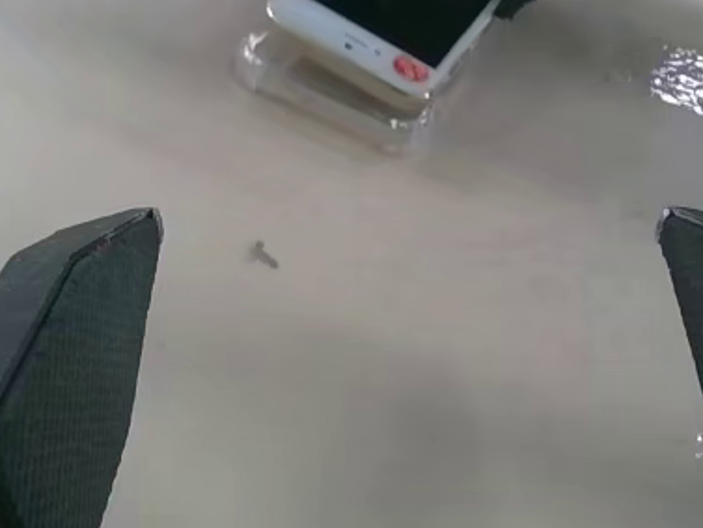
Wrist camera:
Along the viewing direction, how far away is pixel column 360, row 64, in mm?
206 millimetres
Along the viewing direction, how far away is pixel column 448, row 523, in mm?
131 millimetres
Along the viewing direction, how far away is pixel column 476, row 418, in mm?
146 millimetres
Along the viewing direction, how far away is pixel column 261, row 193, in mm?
174 millimetres
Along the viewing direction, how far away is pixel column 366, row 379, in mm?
146 millimetres
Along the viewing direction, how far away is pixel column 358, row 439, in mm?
137 millimetres
